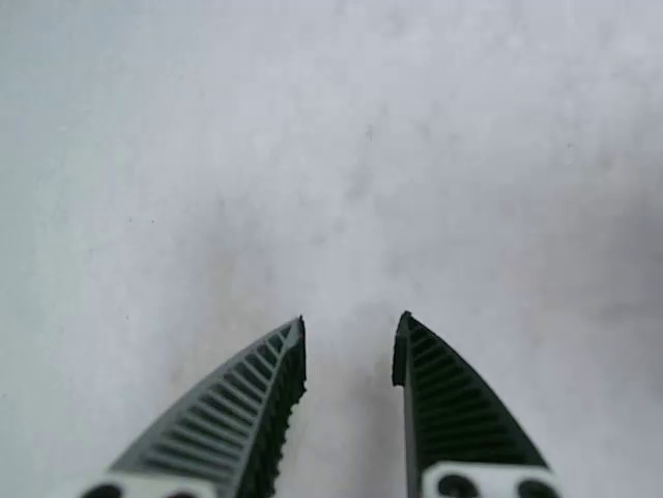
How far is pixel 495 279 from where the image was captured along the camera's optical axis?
13.0cm

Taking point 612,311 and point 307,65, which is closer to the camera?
point 612,311

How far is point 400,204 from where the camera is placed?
146 millimetres

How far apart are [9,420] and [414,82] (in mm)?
205

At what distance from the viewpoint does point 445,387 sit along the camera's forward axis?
9.7cm

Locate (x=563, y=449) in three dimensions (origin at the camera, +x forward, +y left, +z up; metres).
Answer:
(0.115, -0.057, -0.049)

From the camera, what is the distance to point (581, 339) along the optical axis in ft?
0.389

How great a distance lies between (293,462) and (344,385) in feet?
0.090

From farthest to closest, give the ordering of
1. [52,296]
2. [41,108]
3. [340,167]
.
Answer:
1. [41,108]
2. [52,296]
3. [340,167]

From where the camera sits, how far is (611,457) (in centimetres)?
11.0

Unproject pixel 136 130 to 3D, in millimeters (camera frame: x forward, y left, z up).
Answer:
(201, 84, 51)

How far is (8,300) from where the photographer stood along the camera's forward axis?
0.208 m

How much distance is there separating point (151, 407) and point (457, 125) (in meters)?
0.140

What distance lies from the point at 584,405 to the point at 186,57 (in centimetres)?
19.1

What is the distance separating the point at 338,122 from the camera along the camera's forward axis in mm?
162

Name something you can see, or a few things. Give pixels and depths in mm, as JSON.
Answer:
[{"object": "table", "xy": [312, 156], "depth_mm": 163}]

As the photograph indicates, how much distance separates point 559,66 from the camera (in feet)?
0.448
